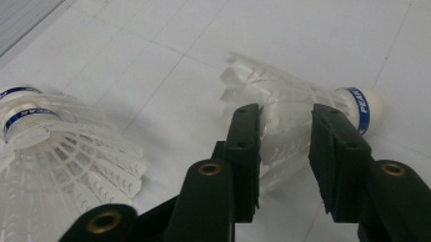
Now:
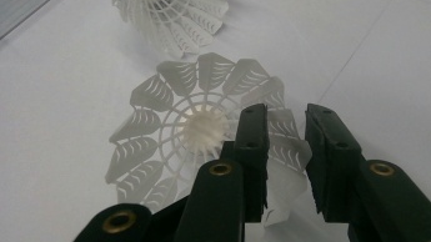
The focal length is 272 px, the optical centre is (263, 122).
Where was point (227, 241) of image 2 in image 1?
on the gripper
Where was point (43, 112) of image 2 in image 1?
out of view
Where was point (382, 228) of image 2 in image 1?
on the gripper
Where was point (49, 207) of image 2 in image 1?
out of view
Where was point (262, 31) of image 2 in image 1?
hidden
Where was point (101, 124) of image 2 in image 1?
out of view
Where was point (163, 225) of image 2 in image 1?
on the gripper
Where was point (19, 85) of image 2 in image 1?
out of view
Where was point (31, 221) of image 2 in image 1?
out of view
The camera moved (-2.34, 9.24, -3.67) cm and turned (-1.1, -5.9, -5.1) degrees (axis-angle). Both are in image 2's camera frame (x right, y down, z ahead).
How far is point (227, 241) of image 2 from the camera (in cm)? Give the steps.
Match in image 1: it moves with the camera, so can't triangulate
Estimated depth ≈ 5.2 cm
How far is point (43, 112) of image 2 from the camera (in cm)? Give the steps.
Match in image 1: out of view, so can't triangulate
Estimated depth ≈ 18.3 cm
